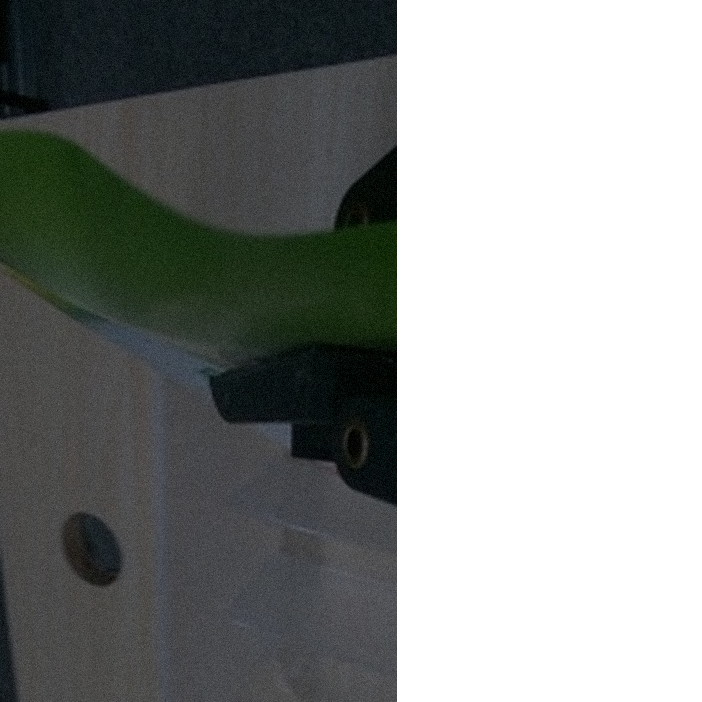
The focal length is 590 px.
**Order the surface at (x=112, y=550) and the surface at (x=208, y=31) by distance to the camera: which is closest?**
The surface at (x=112, y=550).

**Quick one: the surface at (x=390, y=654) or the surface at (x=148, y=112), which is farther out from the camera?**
The surface at (x=148, y=112).

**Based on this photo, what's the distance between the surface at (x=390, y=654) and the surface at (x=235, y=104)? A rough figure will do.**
24 centimetres.

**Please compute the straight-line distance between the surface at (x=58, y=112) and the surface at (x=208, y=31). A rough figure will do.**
69 centimetres.

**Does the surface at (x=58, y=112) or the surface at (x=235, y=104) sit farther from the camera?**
The surface at (x=58, y=112).

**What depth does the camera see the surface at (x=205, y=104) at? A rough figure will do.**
28 centimetres.

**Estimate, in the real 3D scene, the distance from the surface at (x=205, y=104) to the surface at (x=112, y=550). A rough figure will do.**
25 centimetres.

